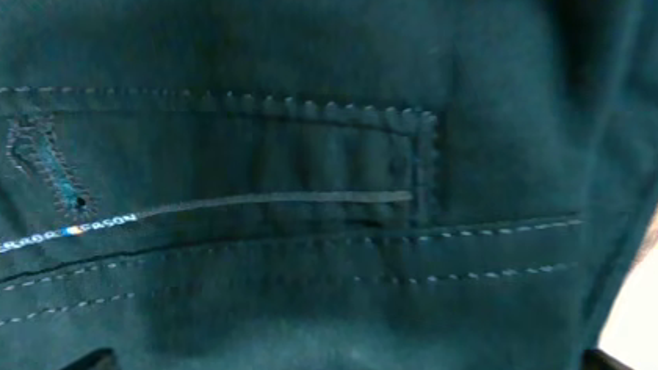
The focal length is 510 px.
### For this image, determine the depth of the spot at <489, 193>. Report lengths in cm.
roughly 11.2 centimetres

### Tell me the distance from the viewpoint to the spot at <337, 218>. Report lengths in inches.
roughly 4.6 inches

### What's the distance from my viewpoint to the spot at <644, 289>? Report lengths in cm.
roughly 12.3 centimetres

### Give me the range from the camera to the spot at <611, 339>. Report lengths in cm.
roughly 12.8 centimetres

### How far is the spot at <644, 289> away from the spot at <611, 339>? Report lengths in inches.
roughly 0.6 inches

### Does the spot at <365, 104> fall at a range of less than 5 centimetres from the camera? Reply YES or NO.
NO

